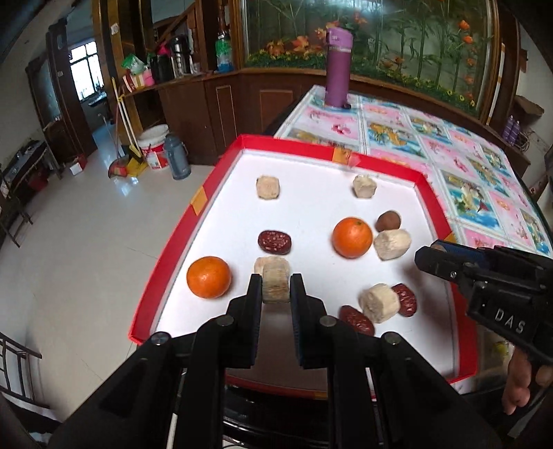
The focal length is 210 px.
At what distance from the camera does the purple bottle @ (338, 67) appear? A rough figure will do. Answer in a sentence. The distance from the camera to the purple bottle @ (338, 67) is 389 millimetres.
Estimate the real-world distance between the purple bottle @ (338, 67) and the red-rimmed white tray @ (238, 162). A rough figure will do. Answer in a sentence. The estimated distance from the red-rimmed white tray @ (238, 162) to the purple bottle @ (338, 67) is 384 millimetres.
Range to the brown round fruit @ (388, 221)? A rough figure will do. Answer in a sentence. The brown round fruit @ (388, 221) lies at roughly 179 millimetres from the camera.
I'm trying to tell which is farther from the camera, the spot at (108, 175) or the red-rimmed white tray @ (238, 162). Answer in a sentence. Depth comparison of the spot at (108, 175) and the red-rimmed white tray @ (238, 162): the farther is the spot at (108, 175).
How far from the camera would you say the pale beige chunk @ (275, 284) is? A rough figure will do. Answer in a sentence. The range from the camera to the pale beige chunk @ (275, 284) is 125 millimetres.
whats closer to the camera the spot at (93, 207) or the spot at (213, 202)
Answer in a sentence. The nearer to the camera, of the spot at (93, 207) and the spot at (213, 202), is the spot at (213, 202).
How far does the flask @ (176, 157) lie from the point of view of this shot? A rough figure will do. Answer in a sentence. The flask @ (176, 157) sits 1373 millimetres from the camera.
